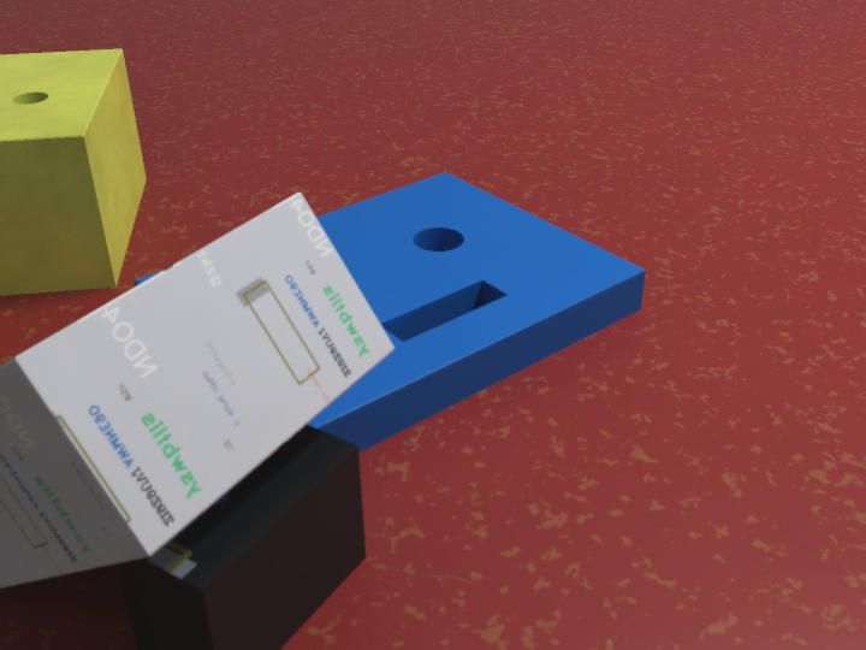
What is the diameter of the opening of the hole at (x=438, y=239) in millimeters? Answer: 21 mm.
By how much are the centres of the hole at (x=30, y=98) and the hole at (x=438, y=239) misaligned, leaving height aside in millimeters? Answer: 174 mm.
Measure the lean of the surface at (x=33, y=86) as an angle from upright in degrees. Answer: 90 deg.
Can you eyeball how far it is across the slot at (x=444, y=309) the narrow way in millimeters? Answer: 14 mm.
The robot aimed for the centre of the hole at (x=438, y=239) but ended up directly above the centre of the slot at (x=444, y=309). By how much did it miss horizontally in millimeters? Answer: 55 mm.
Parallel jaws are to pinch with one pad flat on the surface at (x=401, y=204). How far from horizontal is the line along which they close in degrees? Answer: 90 deg.
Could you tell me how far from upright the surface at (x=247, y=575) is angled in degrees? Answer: 0 deg.
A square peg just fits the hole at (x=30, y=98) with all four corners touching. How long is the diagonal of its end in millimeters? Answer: 15 mm.
